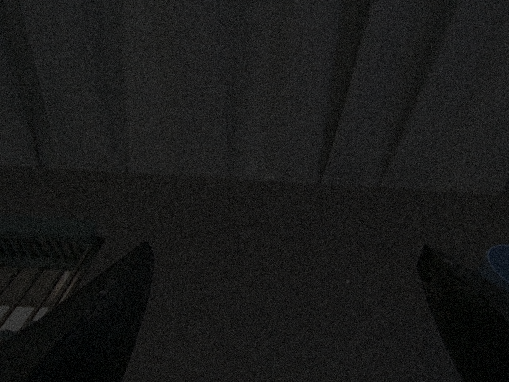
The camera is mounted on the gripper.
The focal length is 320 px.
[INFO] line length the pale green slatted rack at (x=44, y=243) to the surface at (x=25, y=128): 264mm
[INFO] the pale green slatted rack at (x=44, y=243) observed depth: 501mm
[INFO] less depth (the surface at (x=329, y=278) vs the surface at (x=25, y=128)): the surface at (x=329, y=278)
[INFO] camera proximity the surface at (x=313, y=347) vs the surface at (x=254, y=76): the surface at (x=313, y=347)
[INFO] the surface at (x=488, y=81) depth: 553mm
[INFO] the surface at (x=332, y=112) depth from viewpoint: 591mm
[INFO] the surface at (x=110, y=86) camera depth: 583mm
